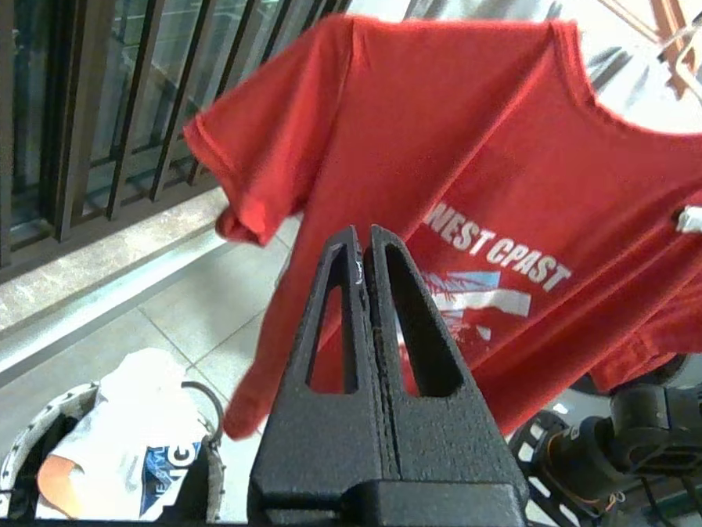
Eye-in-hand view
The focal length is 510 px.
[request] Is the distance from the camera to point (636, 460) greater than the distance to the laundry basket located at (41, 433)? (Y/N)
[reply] N.
